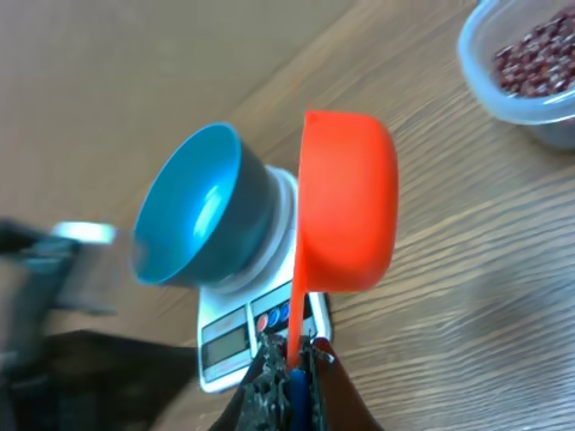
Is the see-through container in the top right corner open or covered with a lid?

Open

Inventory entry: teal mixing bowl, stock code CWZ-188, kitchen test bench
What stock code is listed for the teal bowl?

CWZ-188

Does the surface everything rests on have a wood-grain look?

Yes, it does

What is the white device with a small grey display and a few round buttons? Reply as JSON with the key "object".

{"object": "kitchen scale"}

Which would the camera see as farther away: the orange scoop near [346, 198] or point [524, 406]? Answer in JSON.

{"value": "point [524, 406]"}

